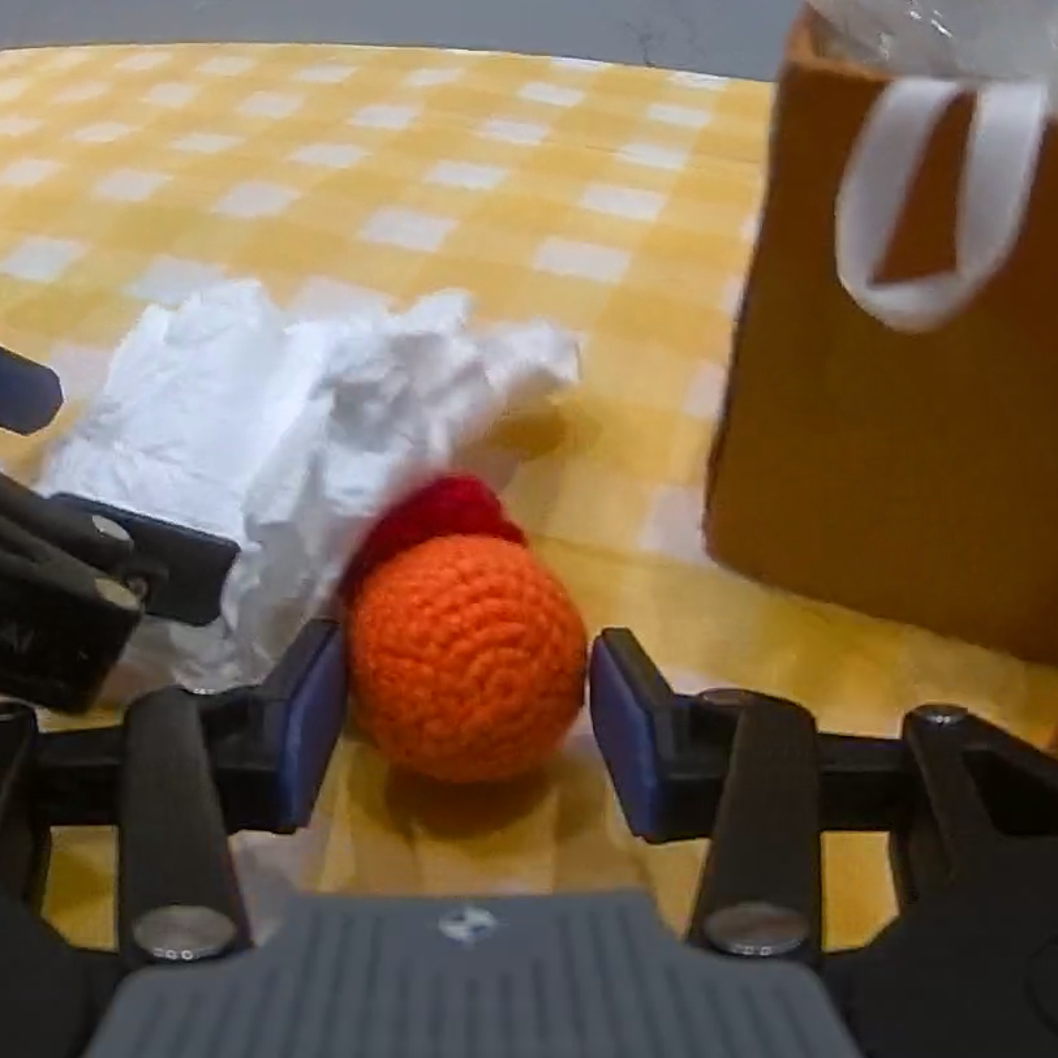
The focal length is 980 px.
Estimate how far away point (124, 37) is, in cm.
183.4
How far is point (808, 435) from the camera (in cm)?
18.7
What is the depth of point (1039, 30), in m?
0.14
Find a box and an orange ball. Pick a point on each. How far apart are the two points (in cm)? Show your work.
Box: pixel (1011, 428), depth ≈ 16.3 cm
Orange ball: pixel (464, 669), depth ≈ 12.5 cm
Offset across the image ≈ 10.6 cm
Depth offset = 16.3 - 12.5 = 3.8 cm
Total distance = √(offset across the image² + depth offset²) = √(10.6² + 3.8²) = 11.3 cm
